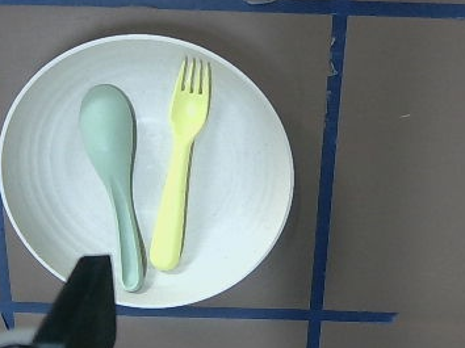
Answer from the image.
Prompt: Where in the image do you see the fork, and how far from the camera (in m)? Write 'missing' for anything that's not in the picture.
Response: x=172, y=188, 0.429 meters

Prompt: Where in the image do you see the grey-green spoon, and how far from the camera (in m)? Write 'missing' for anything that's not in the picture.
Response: x=110, y=137, 0.412 meters

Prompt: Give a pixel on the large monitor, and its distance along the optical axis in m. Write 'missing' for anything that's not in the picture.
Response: missing

